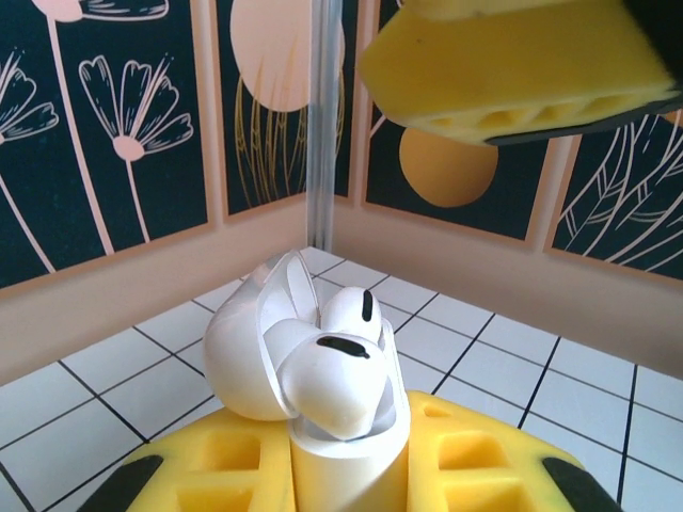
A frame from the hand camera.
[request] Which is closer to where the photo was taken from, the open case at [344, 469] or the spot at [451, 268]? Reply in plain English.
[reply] The open case at [344, 469] sits closer.
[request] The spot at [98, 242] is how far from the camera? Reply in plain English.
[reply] The spot at [98, 242] sits about 54.7 centimetres away.
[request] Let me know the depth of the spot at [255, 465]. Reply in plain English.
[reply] Somewhere near 6.8 centimetres.
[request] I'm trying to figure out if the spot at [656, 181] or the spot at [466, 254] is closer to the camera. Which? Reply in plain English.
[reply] The spot at [656, 181].
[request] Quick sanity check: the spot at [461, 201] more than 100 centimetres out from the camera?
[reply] No.
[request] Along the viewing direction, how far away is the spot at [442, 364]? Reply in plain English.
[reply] The camera is 56.6 centimetres from the spot at [442, 364].
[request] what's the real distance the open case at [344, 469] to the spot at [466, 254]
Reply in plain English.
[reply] I'd say 73.2 centimetres.
